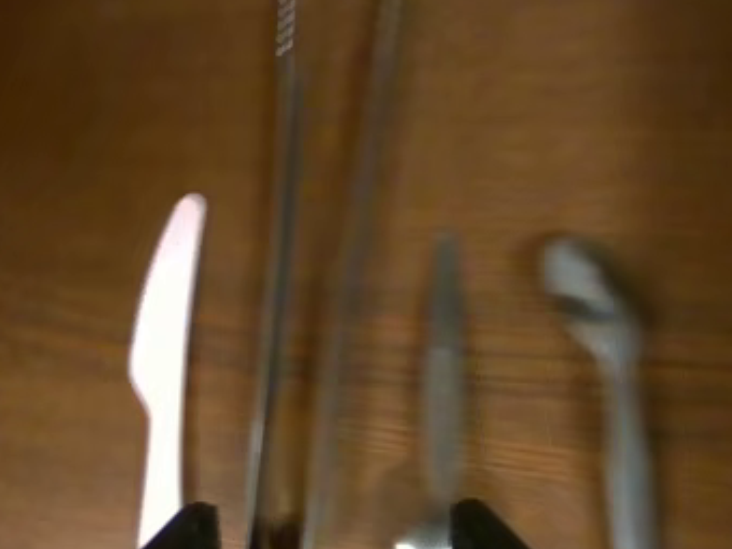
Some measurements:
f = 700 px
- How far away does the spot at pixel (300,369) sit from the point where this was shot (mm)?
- 245 millimetres
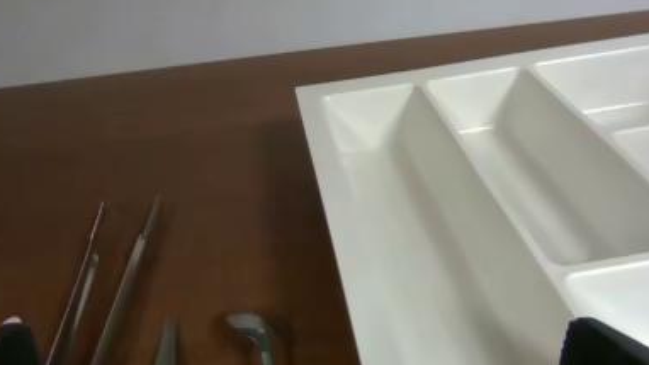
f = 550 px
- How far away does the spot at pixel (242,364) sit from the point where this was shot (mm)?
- 286 millimetres
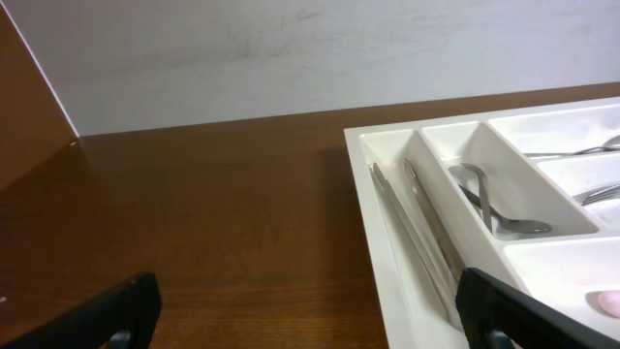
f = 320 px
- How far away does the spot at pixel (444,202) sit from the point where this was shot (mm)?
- 318 millimetres
